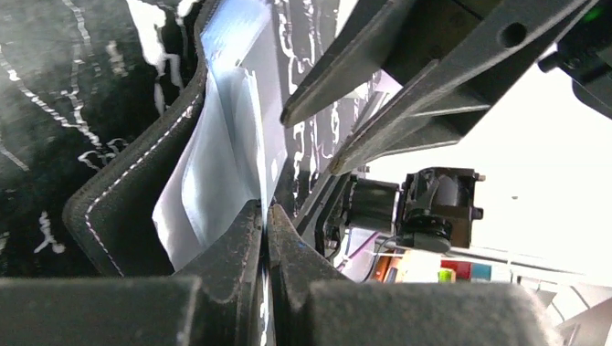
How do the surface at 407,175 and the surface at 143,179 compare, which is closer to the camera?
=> surface at 143,179
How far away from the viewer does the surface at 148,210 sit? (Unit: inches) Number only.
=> 4.6
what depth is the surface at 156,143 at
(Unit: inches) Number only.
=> 4.6
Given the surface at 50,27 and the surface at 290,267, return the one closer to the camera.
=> surface at 290,267
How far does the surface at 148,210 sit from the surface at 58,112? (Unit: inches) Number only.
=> 1.6
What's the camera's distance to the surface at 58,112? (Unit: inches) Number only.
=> 4.5
